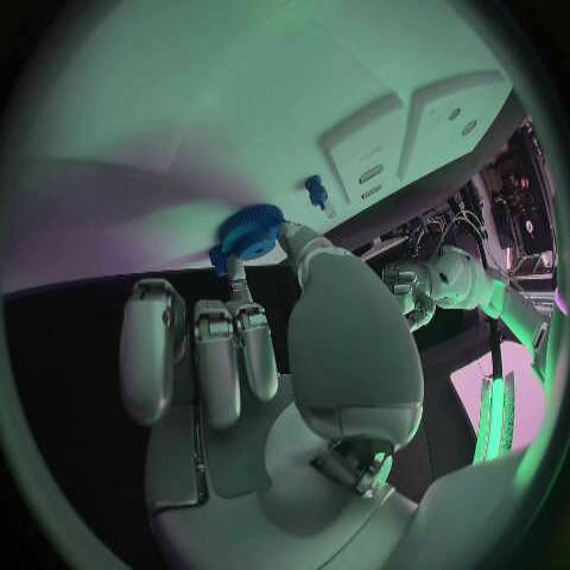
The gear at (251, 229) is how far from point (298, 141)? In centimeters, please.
6.5 cm

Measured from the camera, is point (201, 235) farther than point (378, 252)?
no

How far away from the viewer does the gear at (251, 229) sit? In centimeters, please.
12.2 cm

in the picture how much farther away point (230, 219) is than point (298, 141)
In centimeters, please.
4.3 cm

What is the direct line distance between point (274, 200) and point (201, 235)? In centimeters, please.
6.4 cm

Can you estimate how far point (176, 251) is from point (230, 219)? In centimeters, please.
5.5 cm

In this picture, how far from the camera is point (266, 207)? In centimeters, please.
11.9 cm

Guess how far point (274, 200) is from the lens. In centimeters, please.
11.9 cm

